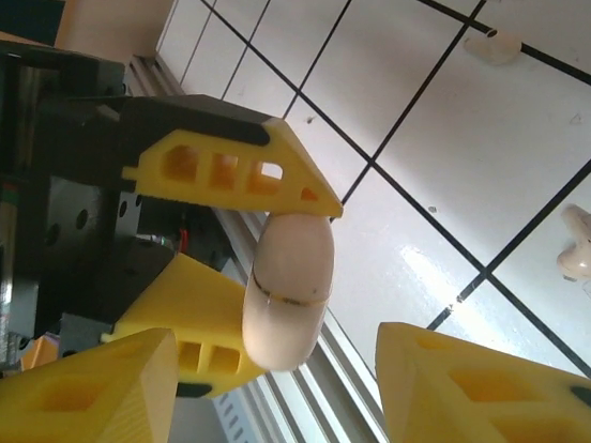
Input: If someone viewed this photo upside down, would the white tile at (390, 39) look lower than the tiny cream earbud at (585, 260) to them?
Output: yes
Input: Would a line sliding down from the top of the photo reach the white tile at (390, 39) before the tiny cream earbud at (585, 260)?
Output: yes
Input: Towing the white tile at (390, 39) and the tiny cream earbud at (585, 260) away from the lens together, is the tiny cream earbud at (585, 260) the trailing one?
Output: yes
Input: The white tile at (390, 39) would linger in the frame longest under a pan in which direction, right or left?
Output: right
Input: Of the two upright gridlines in a rule-of-thirds overlay, which one, right or left, is closer to the tiny cream earbud at (585, 260)?
Output: right
Input: If the tiny cream earbud at (585, 260) is to end up where the white tile at (390, 39) is now, must it go right or left in the camera view?
Output: left
